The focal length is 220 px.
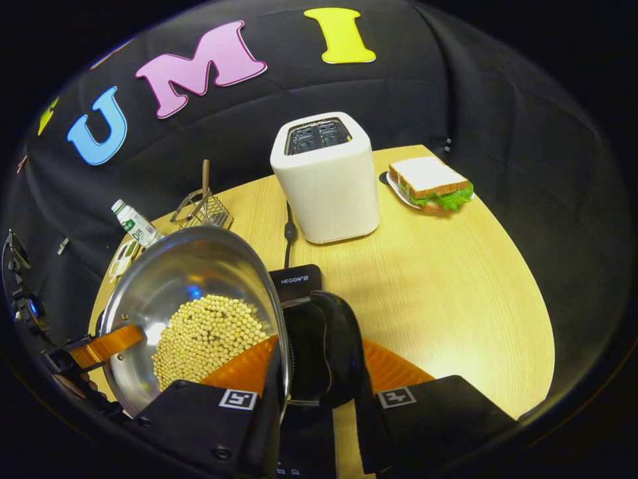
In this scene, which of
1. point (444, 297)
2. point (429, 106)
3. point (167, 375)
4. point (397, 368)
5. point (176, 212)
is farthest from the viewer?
point (429, 106)

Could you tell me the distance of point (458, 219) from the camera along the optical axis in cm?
30.0

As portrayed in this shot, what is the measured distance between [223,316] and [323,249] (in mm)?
190

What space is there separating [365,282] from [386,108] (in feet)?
2.15

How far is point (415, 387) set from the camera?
2.35 inches

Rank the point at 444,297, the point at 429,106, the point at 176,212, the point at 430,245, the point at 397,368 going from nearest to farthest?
the point at 397,368
the point at 444,297
the point at 430,245
the point at 176,212
the point at 429,106

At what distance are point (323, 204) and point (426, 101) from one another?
704 millimetres

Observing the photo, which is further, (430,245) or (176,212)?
(176,212)

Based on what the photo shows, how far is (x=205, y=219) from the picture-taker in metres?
0.39

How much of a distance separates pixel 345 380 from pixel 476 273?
258 millimetres

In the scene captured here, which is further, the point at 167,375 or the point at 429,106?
the point at 429,106

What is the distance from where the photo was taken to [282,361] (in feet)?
0.31

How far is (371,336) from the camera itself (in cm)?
22.6

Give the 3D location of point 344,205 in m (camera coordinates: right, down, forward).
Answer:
(0.033, -0.050, 0.269)

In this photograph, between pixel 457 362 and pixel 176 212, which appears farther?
pixel 176 212

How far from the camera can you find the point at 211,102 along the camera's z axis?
455 millimetres

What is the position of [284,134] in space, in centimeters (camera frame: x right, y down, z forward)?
(-5.5, -19.4, 30.8)

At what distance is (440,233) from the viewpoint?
29.6 centimetres

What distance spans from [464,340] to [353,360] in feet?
0.63

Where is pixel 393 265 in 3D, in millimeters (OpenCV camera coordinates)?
(105, 40, 285)

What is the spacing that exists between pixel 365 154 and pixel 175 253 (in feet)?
0.82

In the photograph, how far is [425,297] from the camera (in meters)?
0.24

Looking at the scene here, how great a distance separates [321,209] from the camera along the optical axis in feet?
0.90
